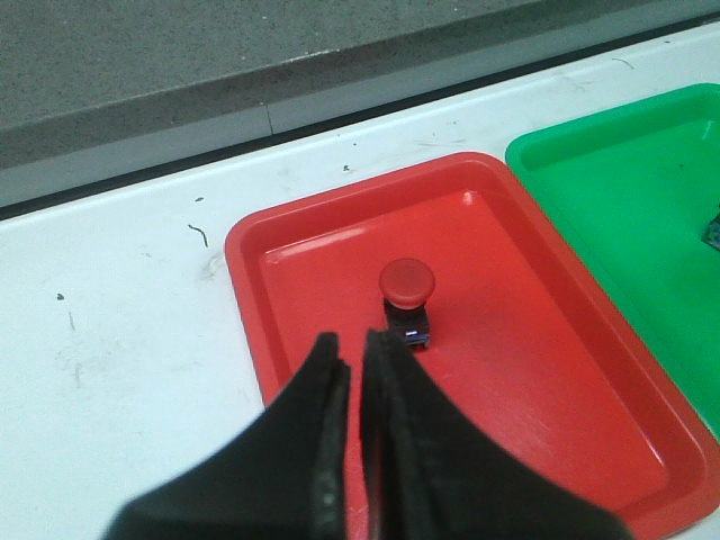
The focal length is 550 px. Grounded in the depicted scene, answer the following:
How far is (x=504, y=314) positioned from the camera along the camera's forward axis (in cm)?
43.6

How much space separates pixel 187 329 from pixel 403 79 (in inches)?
13.09

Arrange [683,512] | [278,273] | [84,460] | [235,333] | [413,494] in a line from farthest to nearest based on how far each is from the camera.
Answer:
[278,273] → [235,333] → [84,460] → [683,512] → [413,494]

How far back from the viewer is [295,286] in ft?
1.526

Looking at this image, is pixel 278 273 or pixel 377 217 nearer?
pixel 278 273

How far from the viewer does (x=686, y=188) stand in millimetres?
509

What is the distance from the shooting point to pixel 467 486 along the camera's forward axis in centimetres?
6.3

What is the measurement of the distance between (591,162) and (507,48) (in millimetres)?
160

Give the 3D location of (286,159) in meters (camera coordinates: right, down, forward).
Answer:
(-0.077, -0.088, 0.567)

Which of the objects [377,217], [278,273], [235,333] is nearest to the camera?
[235,333]

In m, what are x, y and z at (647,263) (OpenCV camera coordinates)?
(0.237, 0.016, 0.460)

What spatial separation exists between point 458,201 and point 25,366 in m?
0.386

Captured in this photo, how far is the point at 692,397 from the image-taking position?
14.31 inches

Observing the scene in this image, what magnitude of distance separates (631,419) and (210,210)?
1.277ft

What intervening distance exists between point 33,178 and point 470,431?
54.8 centimetres

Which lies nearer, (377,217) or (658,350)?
(658,350)

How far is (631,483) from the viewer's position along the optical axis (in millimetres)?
354

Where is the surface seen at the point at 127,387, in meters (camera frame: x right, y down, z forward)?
(-0.175, 0.107, 0.418)

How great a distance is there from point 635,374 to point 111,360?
38.4 centimetres

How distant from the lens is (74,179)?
21.06 inches

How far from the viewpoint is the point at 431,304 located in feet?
1.464

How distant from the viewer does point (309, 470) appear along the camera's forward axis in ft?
0.214

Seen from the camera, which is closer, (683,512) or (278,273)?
(683,512)
